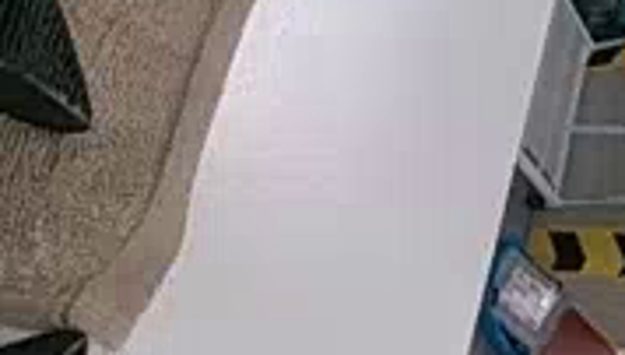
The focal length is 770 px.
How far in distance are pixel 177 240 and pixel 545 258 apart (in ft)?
6.591

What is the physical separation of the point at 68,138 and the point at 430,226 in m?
0.176

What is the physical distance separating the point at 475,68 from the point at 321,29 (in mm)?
108

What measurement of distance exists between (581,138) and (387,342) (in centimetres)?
200.4

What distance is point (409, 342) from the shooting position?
1.034 feet

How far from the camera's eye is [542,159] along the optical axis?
79.99 inches

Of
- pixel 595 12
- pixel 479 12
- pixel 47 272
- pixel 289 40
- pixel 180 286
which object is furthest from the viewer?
pixel 595 12

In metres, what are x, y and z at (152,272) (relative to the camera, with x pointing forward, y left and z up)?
(0.216, 0.045, -0.027)

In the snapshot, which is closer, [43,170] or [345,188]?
[43,170]

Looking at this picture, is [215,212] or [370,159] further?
[370,159]

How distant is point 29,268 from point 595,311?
7.821ft

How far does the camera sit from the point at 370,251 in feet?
0.981

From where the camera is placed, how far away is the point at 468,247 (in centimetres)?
35.1

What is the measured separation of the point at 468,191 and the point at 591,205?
1796 mm

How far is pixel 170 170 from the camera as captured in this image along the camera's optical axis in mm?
219

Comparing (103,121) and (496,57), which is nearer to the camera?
(103,121)

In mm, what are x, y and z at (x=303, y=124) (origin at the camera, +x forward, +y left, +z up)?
(275, 3, 19)

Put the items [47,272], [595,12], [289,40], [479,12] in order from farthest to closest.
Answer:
[595,12], [479,12], [289,40], [47,272]

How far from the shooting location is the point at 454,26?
1.150 feet

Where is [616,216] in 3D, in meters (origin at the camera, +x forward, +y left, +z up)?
(1.965, -0.802, -0.102)

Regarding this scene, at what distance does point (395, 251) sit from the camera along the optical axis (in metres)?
0.311

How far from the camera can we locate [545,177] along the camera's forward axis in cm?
205.2

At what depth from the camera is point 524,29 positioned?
0.398 metres
